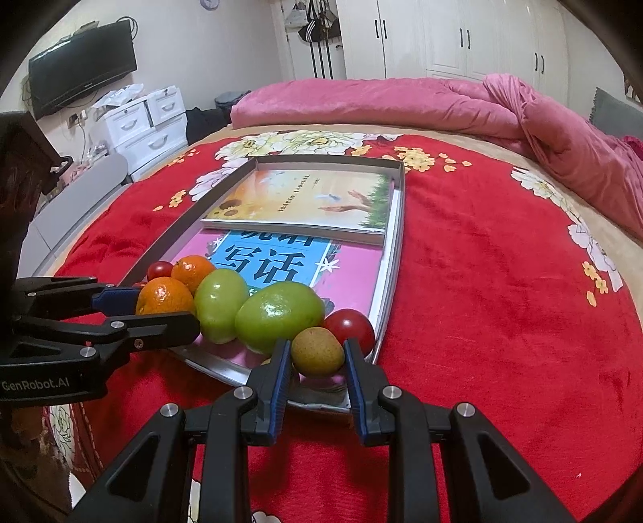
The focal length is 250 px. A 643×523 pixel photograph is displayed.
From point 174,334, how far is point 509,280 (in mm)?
247

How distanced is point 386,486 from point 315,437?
4.9cm

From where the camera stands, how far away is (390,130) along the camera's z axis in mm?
509

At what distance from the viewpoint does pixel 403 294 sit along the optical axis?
17.5 centimetres

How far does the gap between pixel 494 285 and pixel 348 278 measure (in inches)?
4.88

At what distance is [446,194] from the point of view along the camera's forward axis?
0.255 m

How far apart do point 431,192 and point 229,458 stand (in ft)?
1.016

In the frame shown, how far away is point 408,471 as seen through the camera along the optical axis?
0.044 meters

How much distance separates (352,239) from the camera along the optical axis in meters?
0.220

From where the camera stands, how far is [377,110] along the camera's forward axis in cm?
52.3

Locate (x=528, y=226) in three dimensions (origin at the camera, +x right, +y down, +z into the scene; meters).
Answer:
(0.236, -0.062, 0.199)

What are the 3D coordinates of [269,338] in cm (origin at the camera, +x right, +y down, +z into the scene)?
(-2.7, 3.1, 13.0)

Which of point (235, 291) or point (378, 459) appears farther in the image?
point (235, 291)

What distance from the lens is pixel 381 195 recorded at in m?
0.263

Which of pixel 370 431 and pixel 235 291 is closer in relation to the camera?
pixel 370 431

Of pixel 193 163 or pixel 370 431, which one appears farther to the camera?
pixel 193 163

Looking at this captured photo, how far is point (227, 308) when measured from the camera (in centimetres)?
14.4

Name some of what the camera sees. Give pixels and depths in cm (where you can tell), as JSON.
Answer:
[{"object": "small brown-green fruit", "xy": [317, 352], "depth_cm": 10.9}, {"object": "wall TV", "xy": [80, 68]}, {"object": "rumpled pink quilt", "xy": [542, 120]}, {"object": "red floral blanket", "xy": [502, 281], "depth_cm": 16.7}, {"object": "orange", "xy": [162, 297], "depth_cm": 11.9}]
